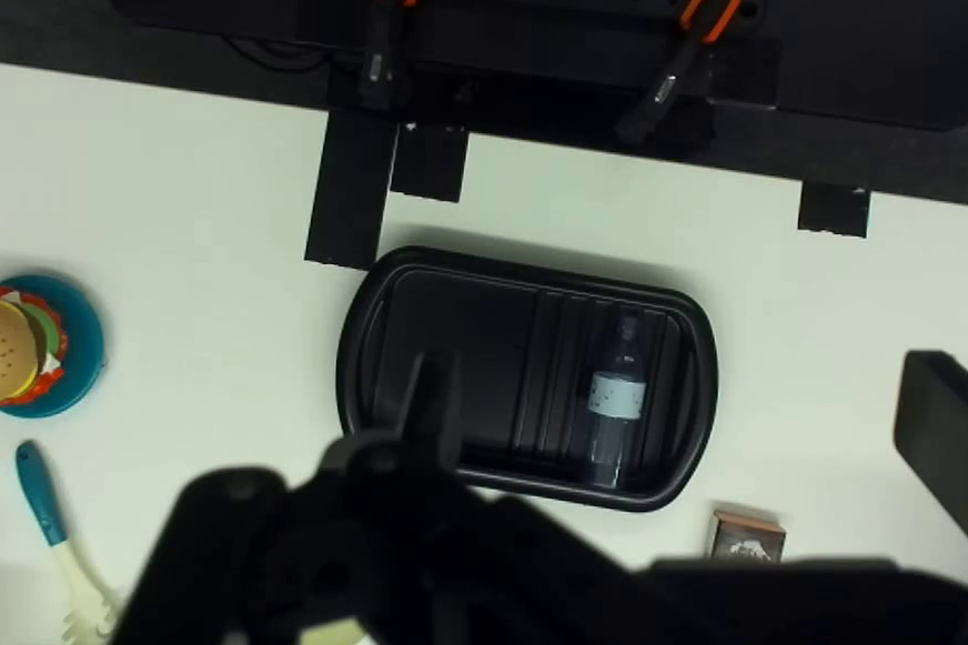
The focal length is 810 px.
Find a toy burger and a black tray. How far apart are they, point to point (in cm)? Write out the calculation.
Toy burger: at (3, 359), depth: about 52.3 cm
Black tray: at (511, 314), depth: about 57.7 cm
Offset across the image: about 32.6 cm
Depth offset = 57.7 - 52.3 = 5.4 cm
Total distance = sqrt(offset across the image^2 + depth offset^2) = sqrt(32.6^2 + 5.4^2) = 33.0 cm
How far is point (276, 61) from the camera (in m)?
1.36
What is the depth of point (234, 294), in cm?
58.4
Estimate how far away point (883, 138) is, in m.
1.36
